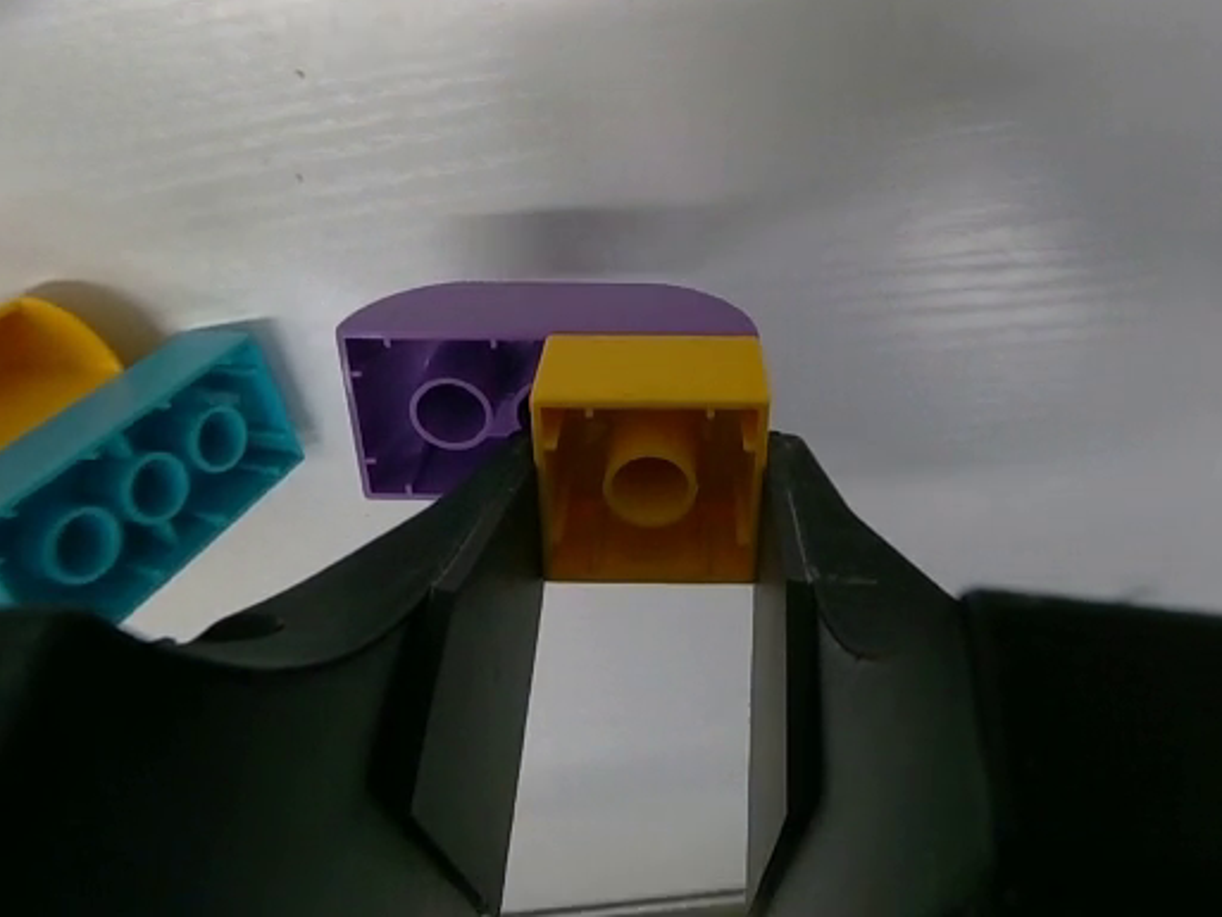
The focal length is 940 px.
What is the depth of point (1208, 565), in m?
0.23
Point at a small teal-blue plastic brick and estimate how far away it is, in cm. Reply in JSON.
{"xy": [86, 513], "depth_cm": 15.8}
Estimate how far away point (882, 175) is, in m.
0.18
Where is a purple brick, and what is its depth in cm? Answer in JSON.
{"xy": [441, 358], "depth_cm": 14.7}
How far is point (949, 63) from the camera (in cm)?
17.3
